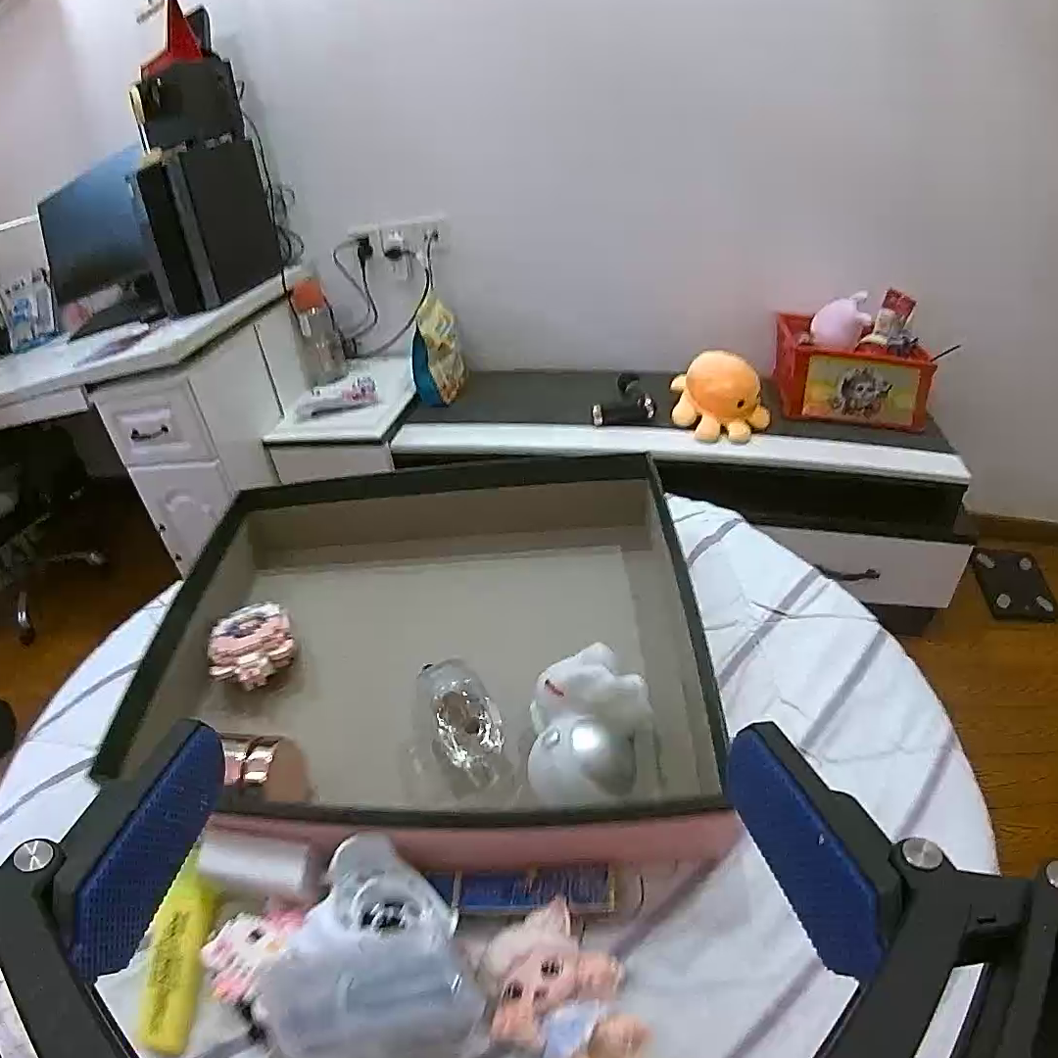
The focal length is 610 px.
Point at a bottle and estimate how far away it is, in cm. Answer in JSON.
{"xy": [464, 719], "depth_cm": 27.0}
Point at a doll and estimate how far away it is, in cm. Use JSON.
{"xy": [562, 993], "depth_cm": 16.4}
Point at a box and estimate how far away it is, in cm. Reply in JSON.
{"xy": [680, 572], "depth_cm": 28.6}
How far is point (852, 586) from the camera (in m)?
1.07
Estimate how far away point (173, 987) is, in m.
0.18
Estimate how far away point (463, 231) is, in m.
1.22
